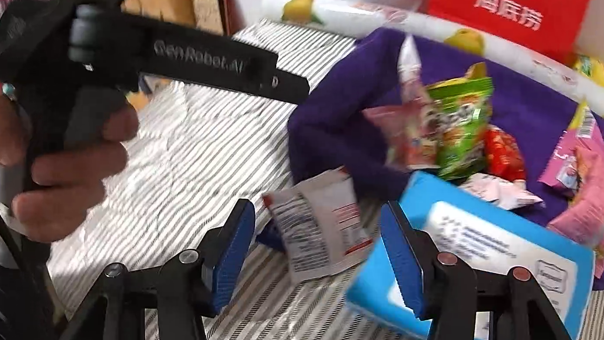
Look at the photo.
Planning a pinch grasp on the white snack packet at 315,214: how wide is it, in inches? -> 2.1
If I'm looking through this camera, how far away is the white snack packet at 315,214, in inches? -> 6.6
